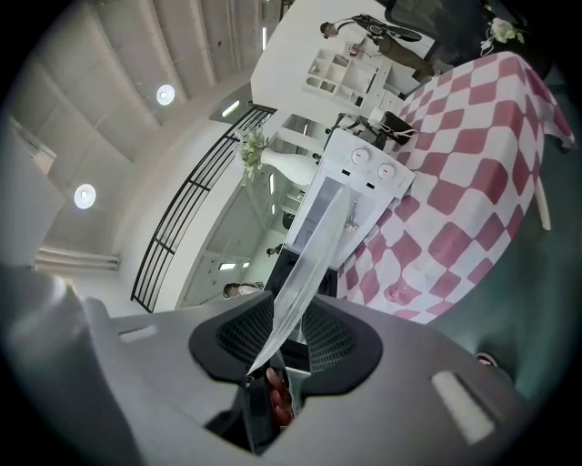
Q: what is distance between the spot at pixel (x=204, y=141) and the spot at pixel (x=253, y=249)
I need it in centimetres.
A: 373.6
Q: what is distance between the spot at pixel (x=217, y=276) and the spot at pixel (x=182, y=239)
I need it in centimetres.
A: 182.5
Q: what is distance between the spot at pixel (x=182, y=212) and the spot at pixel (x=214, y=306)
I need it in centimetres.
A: 329.0
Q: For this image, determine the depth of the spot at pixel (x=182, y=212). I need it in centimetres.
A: 245.2
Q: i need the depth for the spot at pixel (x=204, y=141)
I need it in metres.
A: 2.809
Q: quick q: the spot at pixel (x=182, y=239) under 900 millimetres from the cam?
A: No
